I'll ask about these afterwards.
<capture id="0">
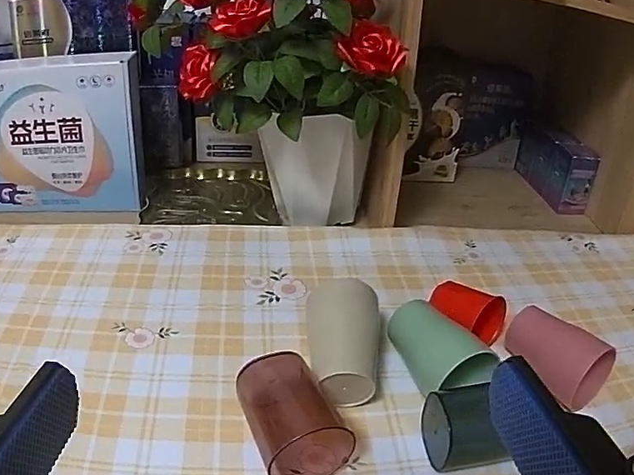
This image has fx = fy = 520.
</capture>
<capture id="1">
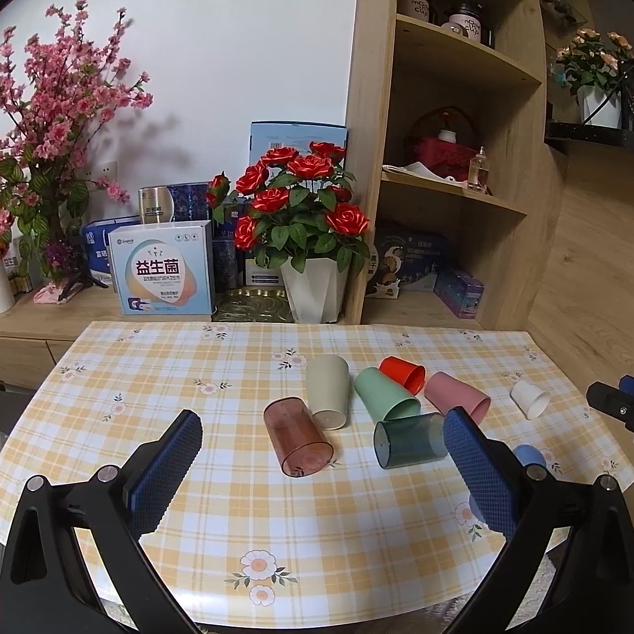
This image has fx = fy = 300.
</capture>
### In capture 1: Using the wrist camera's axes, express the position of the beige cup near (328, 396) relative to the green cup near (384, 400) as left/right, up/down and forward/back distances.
Left by 81 millimeters / up by 6 millimeters / forward by 8 millimeters

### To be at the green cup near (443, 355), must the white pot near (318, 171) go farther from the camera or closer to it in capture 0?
Closer

